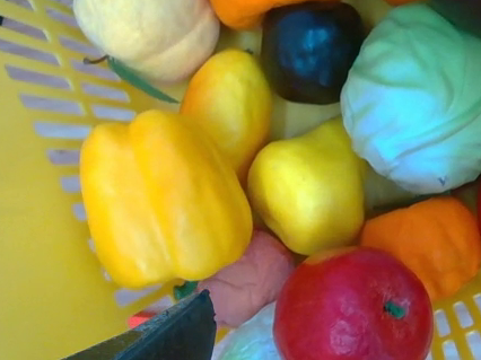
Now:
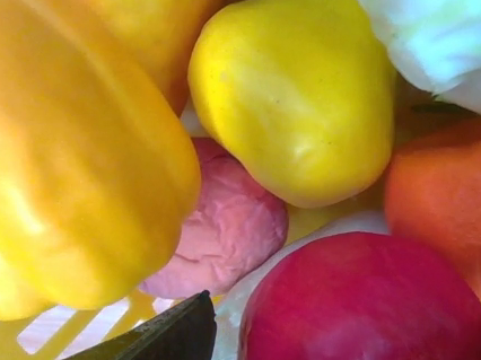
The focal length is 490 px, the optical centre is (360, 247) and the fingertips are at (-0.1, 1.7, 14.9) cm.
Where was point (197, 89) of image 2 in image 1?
[256, 178]
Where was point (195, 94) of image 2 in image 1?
[253, 182]
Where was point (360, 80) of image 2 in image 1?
[346, 174]
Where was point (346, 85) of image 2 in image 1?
[338, 174]
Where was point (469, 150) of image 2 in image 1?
[407, 208]
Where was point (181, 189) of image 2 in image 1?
[246, 228]
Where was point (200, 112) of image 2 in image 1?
[255, 192]
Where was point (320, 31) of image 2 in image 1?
[324, 150]
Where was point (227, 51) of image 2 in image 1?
[276, 155]
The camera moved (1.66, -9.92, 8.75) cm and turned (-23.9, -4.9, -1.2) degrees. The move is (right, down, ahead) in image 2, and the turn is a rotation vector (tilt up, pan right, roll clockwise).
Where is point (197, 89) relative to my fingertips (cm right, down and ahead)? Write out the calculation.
In image 1: (256, 178)
Lens distortion: small
Without the rotation = (256, 178) rotated by (23.9, 4.9, 1.2) degrees = (290, -57)
Parallax in y = -57 - 89 = -146 px
Pixels from centre = -57 - 247 = -304 px
Depth = (focal length * move down - pixels from centre * move ahead) / parallax = (490 * (-9.92) - (-304) * 8.75) / (-146) = (-4860.8 - (-2660)) / (-146) = -2200.8 / (-146) = 15.1 cm
Right of the camera = (x - centre x) * depth / focal length = (197 - 360) * 15.1 / 490 = -5.0 cm
Down from the camera = (y - centre y) * depth / focal length = (89 - 247) * 15.1 / 490 = -4.9 cm
Offset = (right, down, depth) - fingertips = (-5.0, -4.9, 15.1) - (-0.1, 1.7, 14.9) = (-4.9, -6.6, 0.2) cm
Between the fingers? no
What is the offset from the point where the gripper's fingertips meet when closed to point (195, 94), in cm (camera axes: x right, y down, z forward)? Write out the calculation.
In image 1: (253, 182)
Lens distortion: small
Without the rotation = (253, 182) rotated by (23.9, 4.9, 1.2) degrees = (287, -52)
Parallax in y = -52 - 94 = -146 px
Pixels from centre = -52 - 247 = -299 px
Depth = (focal length * move down - pixels from centre * move ahead) / parallax = (490 * (-9.92) - (-299) * 8.75) / (-146) = (-4860.8 - (-2616.25)) / (-146) = -2244.55 / (-146) = 15.4 cm
Right of the camera = (x - centre x) * depth / focal length = (195 - 360) * 15.4 / 490 = -5.2 cm
Down from the camera = (y - centre y) * depth / focal length = (94 - 247) * 15.4 / 490 = -4.8 cm
Offset = (right, down, depth) - fingertips = (-5.2, -4.8, 15.4) - (-0.1, 1.7, 14.9) = (-5.1, -6.5, 0.5) cm
Between the fingers? no
